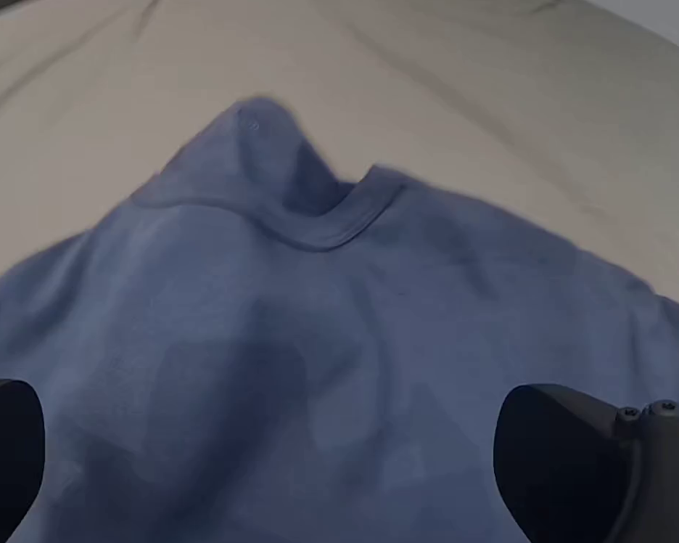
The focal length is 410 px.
- What is the distance between the camera and the spot at [139, 66] (m)? Tell me briefly.
- 0.276 metres.
- What is the distance between the camera and the spot at [439, 270] (m)? Tell me briefly.
- 0.168 metres.
- What is the distance between the camera and the spot at [19, 414] (m)? Tell me briefly.
- 0.070 metres.
- What is the distance between the camera and the spot at [131, 511] (m)? Tell me briefly.
- 0.090 metres.
- What is the distance between the camera and the spot at [325, 419] (m)? Tell me briefly.
- 0.122 metres.
